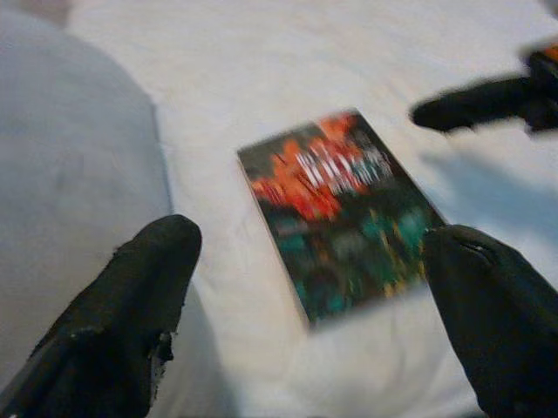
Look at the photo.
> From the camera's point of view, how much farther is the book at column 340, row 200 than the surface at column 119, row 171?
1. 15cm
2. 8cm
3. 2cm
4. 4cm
2.
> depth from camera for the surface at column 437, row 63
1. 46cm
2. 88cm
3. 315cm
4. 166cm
1.
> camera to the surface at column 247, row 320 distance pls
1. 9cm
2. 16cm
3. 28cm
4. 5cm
3.
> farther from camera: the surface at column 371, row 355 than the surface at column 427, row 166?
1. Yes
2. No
2.
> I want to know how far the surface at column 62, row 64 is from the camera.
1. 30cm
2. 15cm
1.
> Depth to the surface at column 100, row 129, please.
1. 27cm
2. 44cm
1.
